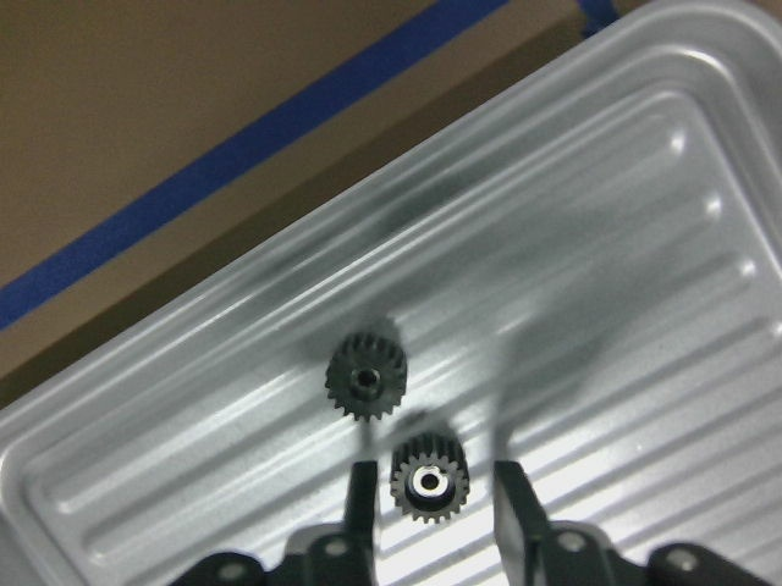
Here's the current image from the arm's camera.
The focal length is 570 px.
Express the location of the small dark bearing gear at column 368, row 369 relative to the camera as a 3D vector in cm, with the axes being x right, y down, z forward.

(-0.7, 2.0, 15.0)

